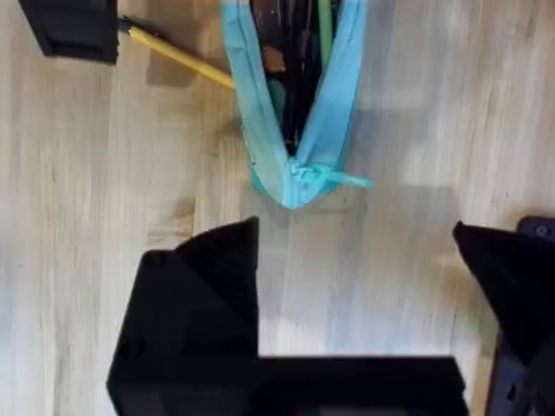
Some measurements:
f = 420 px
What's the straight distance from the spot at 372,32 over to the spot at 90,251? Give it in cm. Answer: roughly 33.7 centimeters
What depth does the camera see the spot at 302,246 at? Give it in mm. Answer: roughly 398 millimeters
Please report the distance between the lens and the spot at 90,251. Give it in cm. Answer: roughly 41.6 centimeters
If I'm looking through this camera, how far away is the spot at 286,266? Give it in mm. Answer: roughly 401 millimeters
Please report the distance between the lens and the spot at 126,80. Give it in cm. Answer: roughly 39.5 centimeters
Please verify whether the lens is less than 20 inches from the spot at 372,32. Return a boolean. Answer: true
